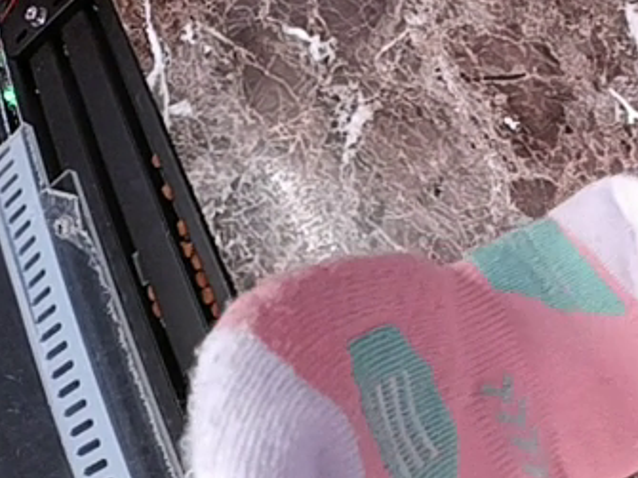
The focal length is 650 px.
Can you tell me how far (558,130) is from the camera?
236 mm

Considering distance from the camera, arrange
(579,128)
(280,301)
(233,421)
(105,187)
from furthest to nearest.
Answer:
(105,187), (579,128), (280,301), (233,421)

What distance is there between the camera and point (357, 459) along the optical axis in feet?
0.378

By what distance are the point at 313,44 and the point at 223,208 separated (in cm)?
8.5

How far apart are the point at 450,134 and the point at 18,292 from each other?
0.245m

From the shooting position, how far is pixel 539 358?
203mm

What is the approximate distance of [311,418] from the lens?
0.103 m

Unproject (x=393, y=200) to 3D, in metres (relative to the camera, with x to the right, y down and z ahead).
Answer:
(0.030, -0.015, 0.260)

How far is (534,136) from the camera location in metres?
0.240

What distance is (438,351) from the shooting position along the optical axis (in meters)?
0.155

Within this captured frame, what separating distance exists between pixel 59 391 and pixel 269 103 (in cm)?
18.1

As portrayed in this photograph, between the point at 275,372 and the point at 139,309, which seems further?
the point at 139,309

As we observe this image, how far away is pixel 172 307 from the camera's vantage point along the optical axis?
296 millimetres

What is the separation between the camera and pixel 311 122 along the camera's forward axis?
281mm

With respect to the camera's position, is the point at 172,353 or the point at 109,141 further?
the point at 109,141

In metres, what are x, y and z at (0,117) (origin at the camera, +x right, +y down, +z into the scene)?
(-0.196, -0.080, 0.371)

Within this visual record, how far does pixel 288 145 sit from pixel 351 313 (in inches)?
6.58

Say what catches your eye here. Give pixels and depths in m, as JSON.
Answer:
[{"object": "white perforated strip", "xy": [59, 404], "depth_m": 0.312}, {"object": "pink sock", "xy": [507, 385], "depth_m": 0.192}]
